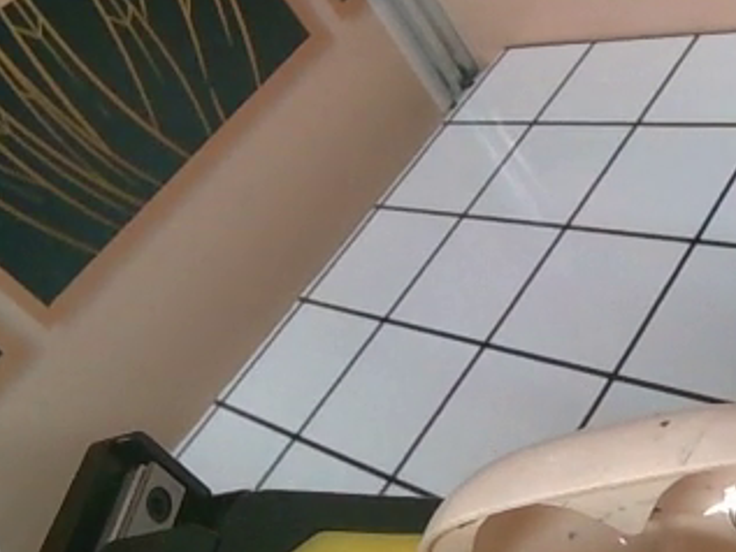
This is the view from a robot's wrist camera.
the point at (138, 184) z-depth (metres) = 0.723
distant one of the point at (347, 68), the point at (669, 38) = point at (347, 68)
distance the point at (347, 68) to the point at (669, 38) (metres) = 0.284
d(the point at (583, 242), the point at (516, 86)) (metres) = 0.233
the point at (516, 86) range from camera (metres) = 0.762
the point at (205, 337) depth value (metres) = 0.764
